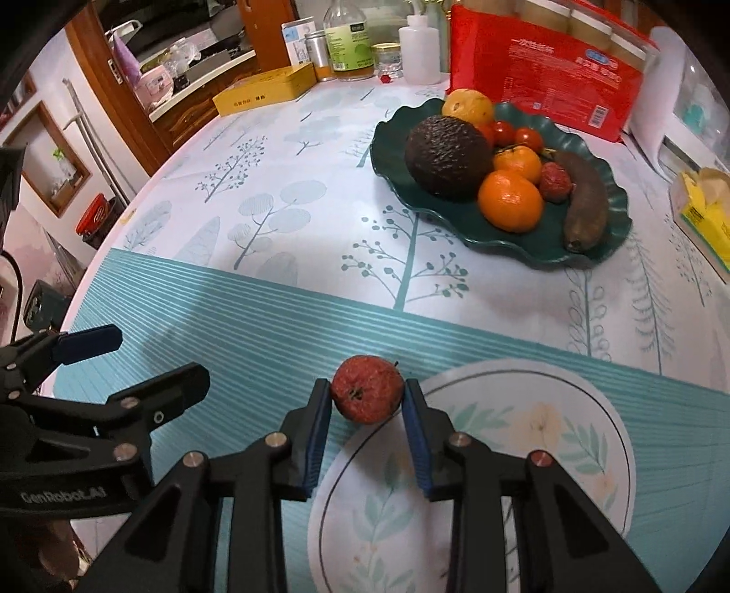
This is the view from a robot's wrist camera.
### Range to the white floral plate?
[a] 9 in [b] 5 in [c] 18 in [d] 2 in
[b]

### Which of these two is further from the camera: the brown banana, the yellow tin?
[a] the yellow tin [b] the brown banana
[a]

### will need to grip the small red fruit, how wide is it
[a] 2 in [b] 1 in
[b]

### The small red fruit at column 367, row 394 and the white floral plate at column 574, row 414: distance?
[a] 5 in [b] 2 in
[a]

